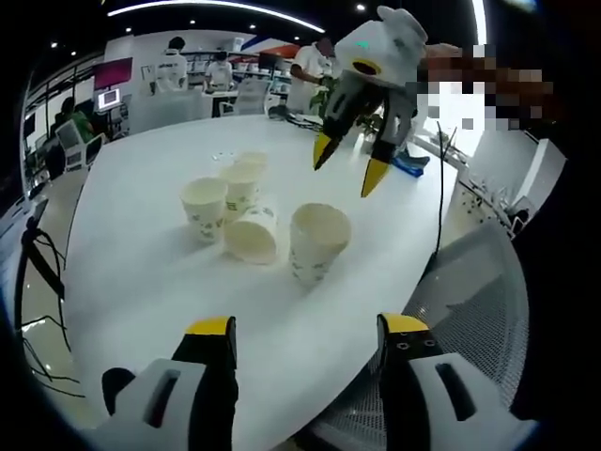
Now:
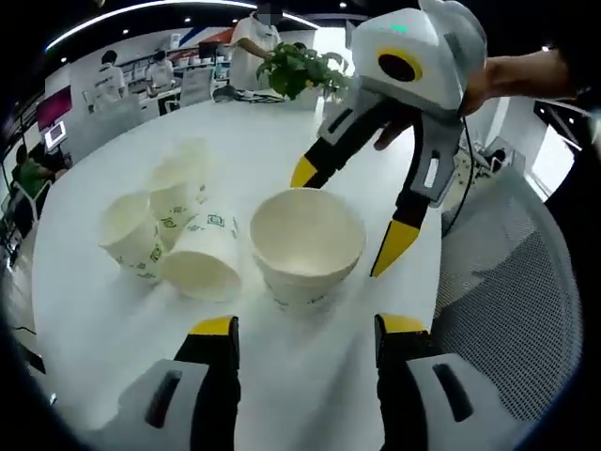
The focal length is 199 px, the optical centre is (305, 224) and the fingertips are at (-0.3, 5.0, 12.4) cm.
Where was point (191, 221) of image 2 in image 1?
[250, 208]
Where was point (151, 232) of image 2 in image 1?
[222, 208]
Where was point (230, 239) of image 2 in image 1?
[275, 227]
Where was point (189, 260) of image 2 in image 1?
[249, 229]
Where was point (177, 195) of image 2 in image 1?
[247, 190]
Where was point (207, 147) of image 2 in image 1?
[269, 162]
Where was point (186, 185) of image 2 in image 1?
[253, 184]
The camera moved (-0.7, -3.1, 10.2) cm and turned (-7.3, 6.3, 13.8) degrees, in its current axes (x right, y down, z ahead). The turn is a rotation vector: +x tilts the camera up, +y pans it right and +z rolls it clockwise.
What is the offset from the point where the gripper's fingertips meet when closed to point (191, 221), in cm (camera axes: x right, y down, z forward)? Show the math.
Match in image 1: (250, 208)
Lens distortion: too large to triangulate
Estimated depth ≈ 16.3 cm
Right of the camera ≈ -10.6 cm
Down from the camera ≈ -0.3 cm
Offset = (right, down, depth) - fingertips = (-10.6, -0.3, 16.3) - (-0.3, 5.0, 12.4) = (-10.3, -5.3, 3.9) cm
Between the fingers? no
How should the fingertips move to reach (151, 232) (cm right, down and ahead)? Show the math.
Match in image 1: (222, 208)
Lens distortion: too large to triangulate
Estimated depth ≈ 14.2 cm
Right of the camera ≈ -14.1 cm
Down from the camera ≈ 0.8 cm
Offset = (right, down, depth) - fingertips = (-14.1, 0.8, 14.2) - (-0.3, 5.0, 12.4) = (-13.8, -4.2, 1.8) cm
Between the fingers? no
